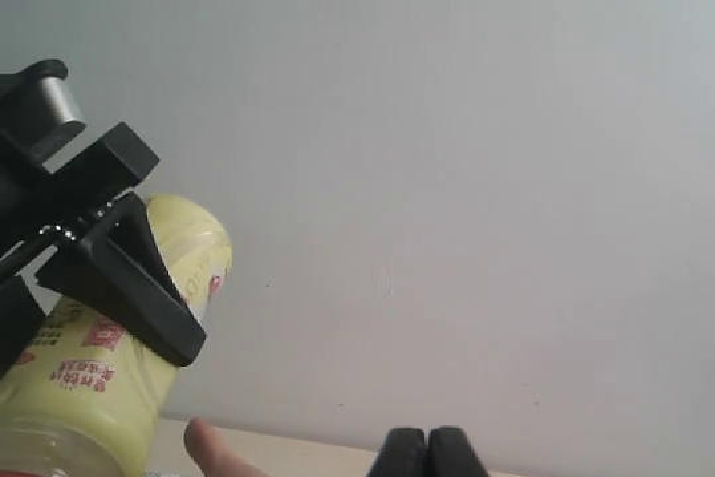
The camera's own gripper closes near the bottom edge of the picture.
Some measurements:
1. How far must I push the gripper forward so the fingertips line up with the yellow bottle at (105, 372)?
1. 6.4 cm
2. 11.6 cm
2.
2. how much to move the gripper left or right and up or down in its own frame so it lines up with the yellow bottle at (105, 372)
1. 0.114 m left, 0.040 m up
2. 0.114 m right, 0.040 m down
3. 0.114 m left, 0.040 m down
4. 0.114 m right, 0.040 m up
3.
